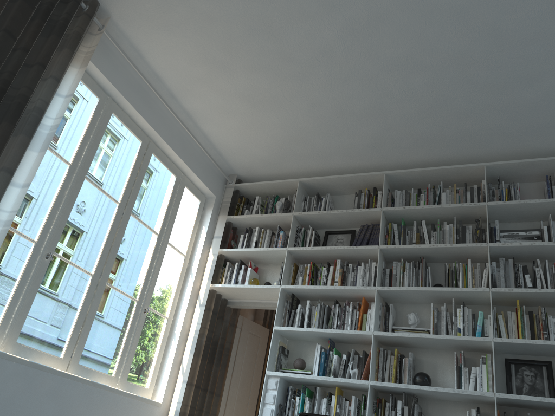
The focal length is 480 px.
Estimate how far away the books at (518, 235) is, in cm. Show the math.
Opposite edges: (499, 234), (541, 234)
True size ≈ 32.8 cm
Apparent size = 541 - 499 = 42 px
Depth = focal length · true size / apparent size = 480 · 32.8 / 42 = 374.9 cm
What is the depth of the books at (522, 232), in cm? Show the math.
Opposite edges: (500, 232), (540, 232)
True size ≈ 31.9 cm
Apparent size = 540 - 500 = 40 px
Depth = focal length · true size / apparent size = 480 · 31.9 / 40 = 382.8 cm
